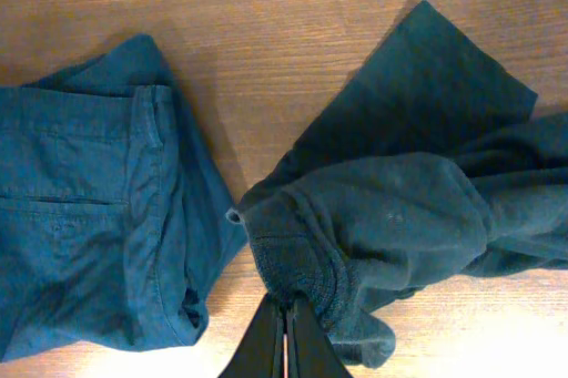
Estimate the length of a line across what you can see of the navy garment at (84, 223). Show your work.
Actual size: about 24.1 cm
Opposite edges: (73, 67), (93, 341)
Size in the image = sqrt((93 - 73)^2 + (341 - 67)^2) = 275 px
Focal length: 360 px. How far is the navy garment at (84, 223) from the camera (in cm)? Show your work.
Depth = focal length * actual size / size in the image = 360 * 24.1 / 275 = 31.5 cm
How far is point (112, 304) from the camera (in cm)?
29.4
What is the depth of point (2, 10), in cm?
36.2
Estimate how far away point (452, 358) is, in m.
0.30
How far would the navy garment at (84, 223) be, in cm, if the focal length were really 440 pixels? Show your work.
Depth = focal length * actual size / size in the image = 440 * 24.1 / 275 = 38.6 cm
